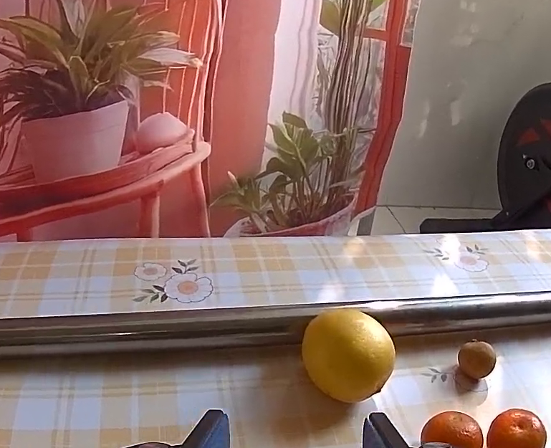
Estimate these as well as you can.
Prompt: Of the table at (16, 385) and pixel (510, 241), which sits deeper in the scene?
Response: pixel (510, 241)

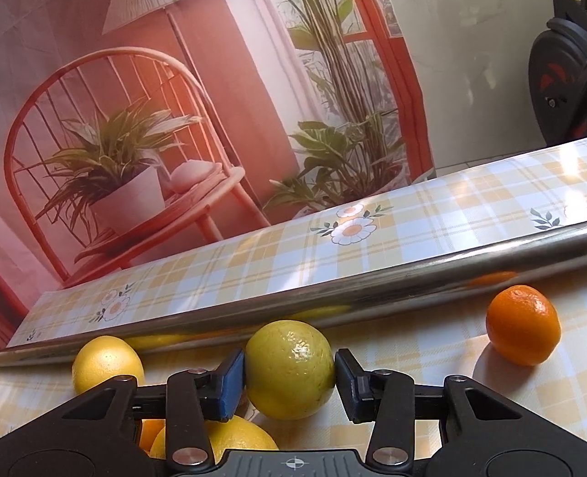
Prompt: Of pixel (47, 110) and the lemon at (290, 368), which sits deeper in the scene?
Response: pixel (47, 110)

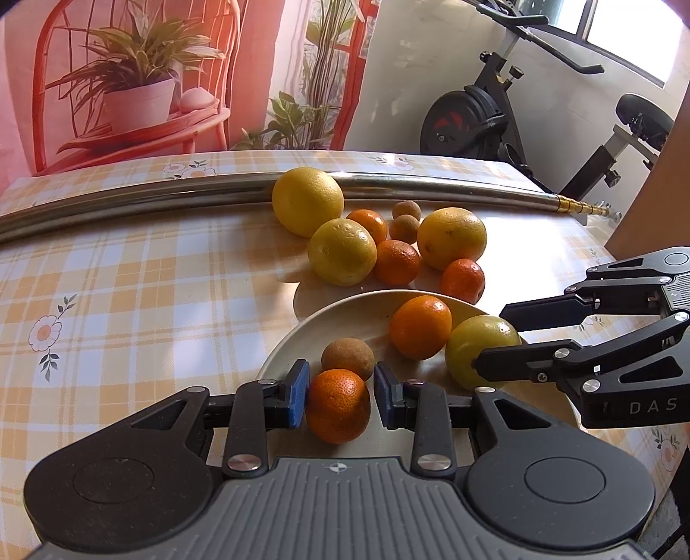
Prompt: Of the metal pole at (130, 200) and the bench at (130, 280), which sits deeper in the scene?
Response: the metal pole

